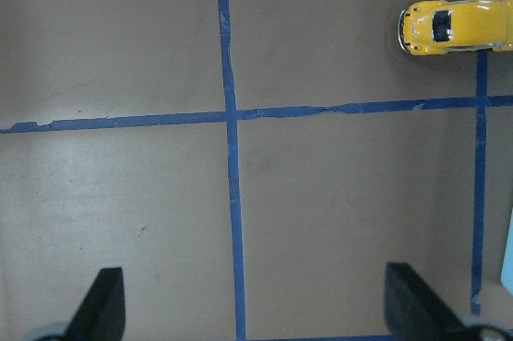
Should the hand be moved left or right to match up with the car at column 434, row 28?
right
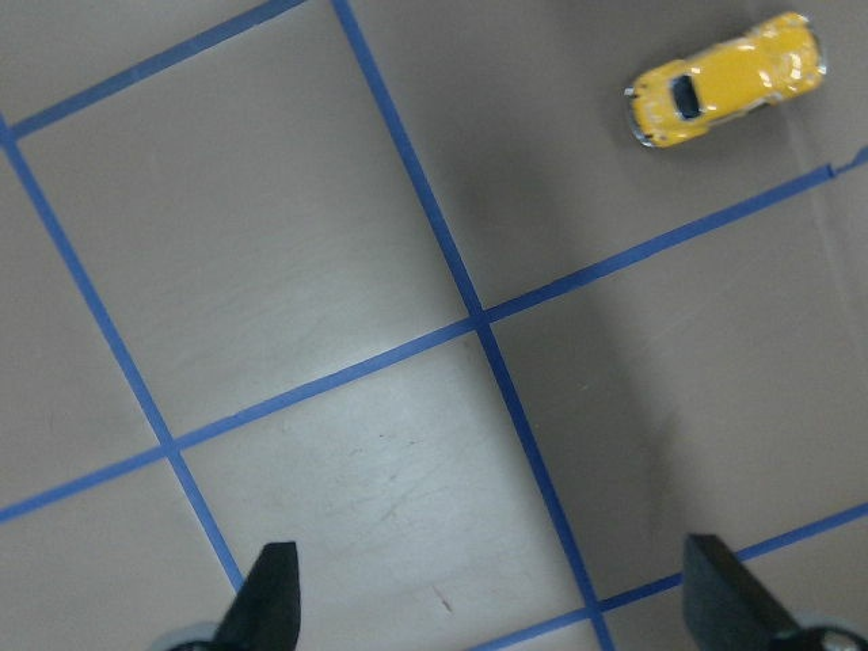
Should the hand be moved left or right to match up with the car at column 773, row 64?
right
